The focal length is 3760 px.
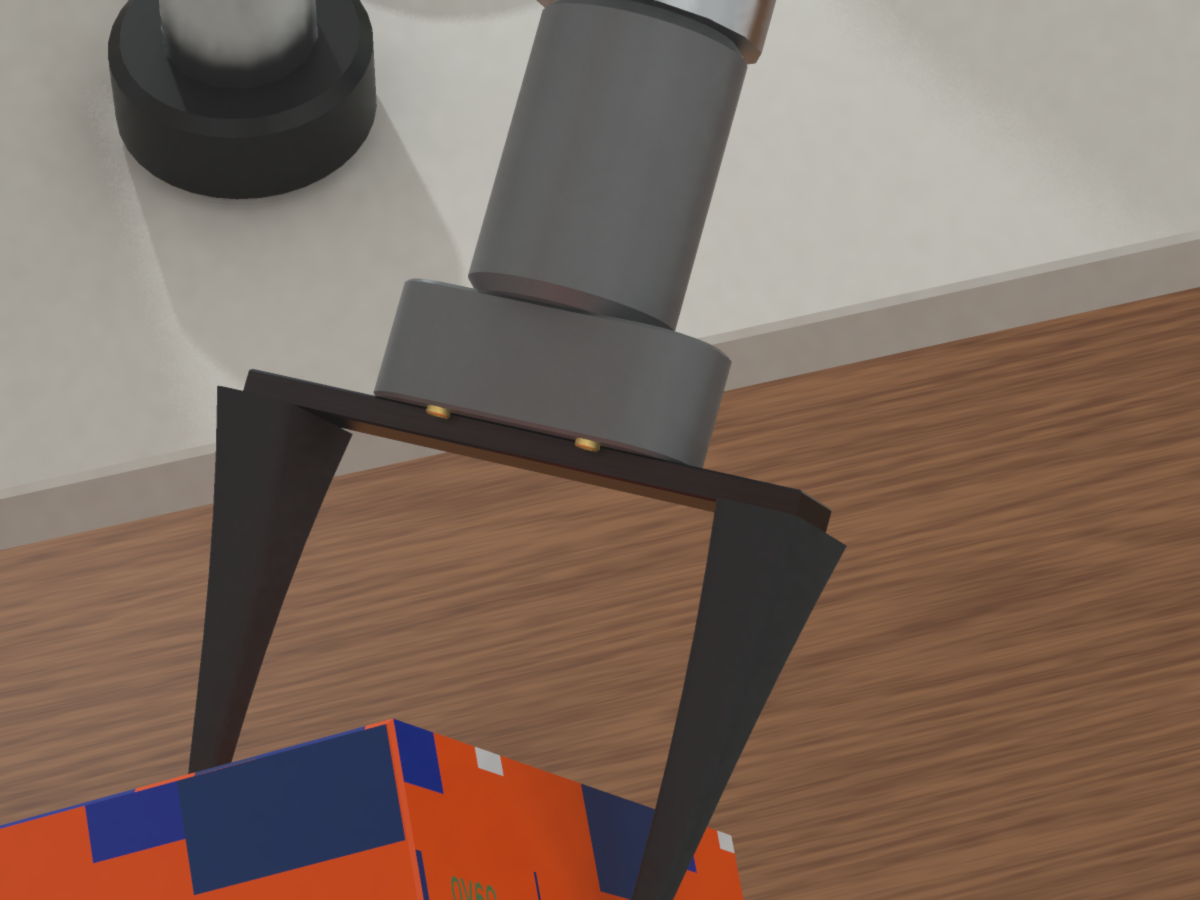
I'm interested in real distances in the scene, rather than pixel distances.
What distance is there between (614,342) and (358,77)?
1.420ft

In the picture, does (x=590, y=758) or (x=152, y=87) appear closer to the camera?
(x=152, y=87)

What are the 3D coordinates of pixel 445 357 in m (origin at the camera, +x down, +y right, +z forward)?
(-0.019, -0.031, 0.762)

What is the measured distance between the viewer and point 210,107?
1151 mm

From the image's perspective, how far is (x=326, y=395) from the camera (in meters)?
0.777

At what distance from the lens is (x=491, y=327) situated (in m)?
0.760

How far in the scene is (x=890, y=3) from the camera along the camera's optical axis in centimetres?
123.3

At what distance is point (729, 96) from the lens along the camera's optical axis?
767mm

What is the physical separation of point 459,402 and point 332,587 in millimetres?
1169

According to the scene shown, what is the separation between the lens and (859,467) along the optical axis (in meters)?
1.974

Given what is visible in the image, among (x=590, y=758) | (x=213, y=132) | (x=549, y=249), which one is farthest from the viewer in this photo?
(x=590, y=758)

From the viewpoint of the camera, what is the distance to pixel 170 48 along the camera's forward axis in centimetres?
115.9

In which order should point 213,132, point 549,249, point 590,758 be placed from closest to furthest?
point 549,249
point 213,132
point 590,758

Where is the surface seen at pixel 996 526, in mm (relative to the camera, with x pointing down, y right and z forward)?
(40, 205, 1949)

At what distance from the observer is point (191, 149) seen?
115.5 centimetres

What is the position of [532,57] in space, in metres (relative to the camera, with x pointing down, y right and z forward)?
(-0.080, -0.014, 0.770)

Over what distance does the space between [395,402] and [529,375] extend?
0.107 ft

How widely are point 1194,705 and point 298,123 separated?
2.798 feet

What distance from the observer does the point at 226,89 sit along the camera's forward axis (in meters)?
1.156

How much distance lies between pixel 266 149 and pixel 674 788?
0.463m

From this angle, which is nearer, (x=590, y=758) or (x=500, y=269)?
(x=500, y=269)

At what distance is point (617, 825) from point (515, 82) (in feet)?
1.601

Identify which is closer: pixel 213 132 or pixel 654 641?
pixel 213 132
